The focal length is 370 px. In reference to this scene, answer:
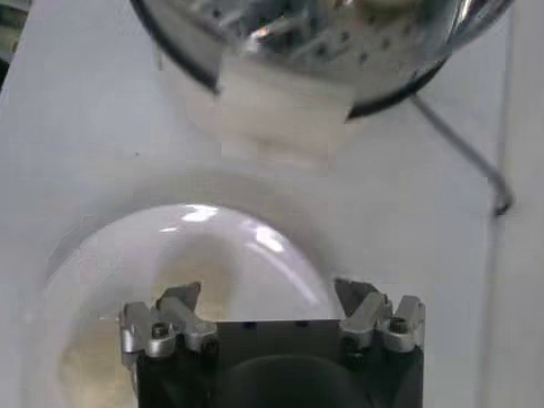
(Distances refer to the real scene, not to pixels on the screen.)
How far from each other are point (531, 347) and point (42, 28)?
2.210ft

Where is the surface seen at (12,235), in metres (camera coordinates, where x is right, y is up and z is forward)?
(-0.269, -0.033, 0.366)

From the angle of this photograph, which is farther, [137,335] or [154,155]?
[154,155]

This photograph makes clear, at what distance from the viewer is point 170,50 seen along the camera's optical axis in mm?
266

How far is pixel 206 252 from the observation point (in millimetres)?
384

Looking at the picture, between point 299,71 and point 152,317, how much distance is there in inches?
6.21

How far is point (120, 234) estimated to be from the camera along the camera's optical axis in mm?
359

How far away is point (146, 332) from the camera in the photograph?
0.145 metres

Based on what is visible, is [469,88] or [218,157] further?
[469,88]

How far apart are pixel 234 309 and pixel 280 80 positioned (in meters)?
0.251

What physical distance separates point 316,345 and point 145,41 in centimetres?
40.6

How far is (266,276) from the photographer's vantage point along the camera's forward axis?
0.391 meters

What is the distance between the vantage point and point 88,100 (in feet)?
1.321

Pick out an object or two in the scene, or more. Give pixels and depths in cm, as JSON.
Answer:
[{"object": "plate", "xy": [178, 255], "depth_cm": 37.9}]

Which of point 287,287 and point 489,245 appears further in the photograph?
point 489,245

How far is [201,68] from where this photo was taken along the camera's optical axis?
26.1 centimetres

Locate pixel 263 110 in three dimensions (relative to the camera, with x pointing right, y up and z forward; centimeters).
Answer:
(-0.6, 5.8, 22.6)

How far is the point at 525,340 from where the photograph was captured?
43.0 cm
